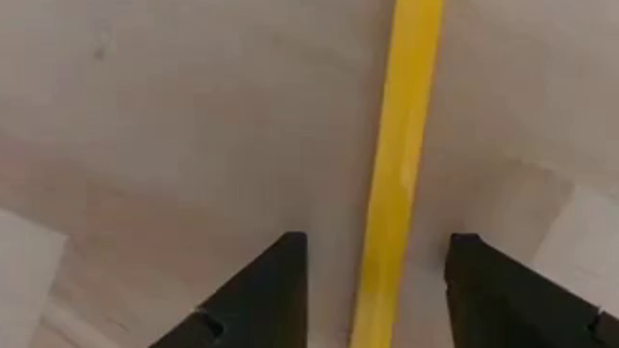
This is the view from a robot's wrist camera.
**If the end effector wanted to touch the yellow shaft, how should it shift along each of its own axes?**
0.1cm left; 0.6cm up; 0.2cm back

